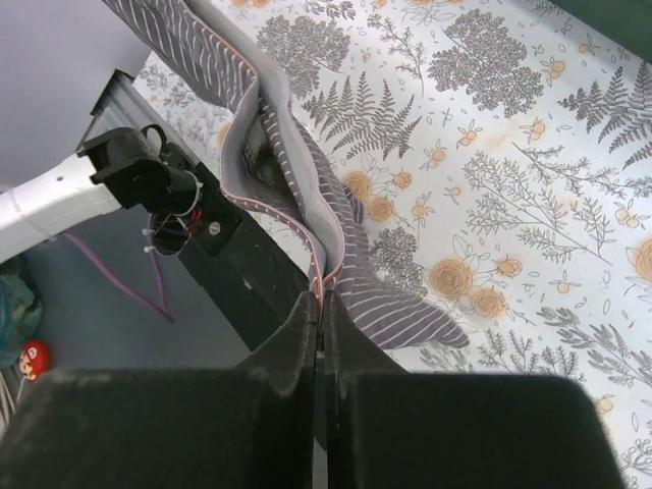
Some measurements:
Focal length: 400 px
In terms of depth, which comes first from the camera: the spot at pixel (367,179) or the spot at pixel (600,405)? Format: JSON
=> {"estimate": "spot at pixel (600,405)"}
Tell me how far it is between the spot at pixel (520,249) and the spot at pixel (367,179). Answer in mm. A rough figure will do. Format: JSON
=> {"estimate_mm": 175}
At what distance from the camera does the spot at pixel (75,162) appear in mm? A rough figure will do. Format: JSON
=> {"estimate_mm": 446}
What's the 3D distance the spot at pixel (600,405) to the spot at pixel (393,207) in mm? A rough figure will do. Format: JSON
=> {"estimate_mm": 256}
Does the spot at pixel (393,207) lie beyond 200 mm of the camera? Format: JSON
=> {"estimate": true}
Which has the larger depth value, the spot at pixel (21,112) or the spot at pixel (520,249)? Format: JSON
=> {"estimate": "spot at pixel (21,112)"}
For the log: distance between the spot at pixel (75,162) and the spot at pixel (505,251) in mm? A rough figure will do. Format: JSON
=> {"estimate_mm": 467}
